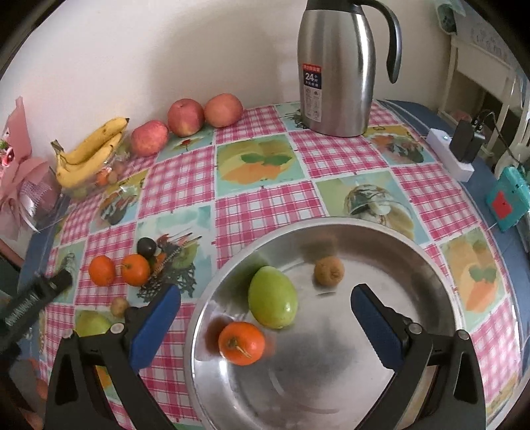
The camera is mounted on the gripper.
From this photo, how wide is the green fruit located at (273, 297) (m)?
0.040
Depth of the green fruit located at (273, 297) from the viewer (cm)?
14.5
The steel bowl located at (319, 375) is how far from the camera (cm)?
13.2
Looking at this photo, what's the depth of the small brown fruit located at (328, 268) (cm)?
16.2
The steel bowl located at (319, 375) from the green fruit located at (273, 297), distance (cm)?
8.3
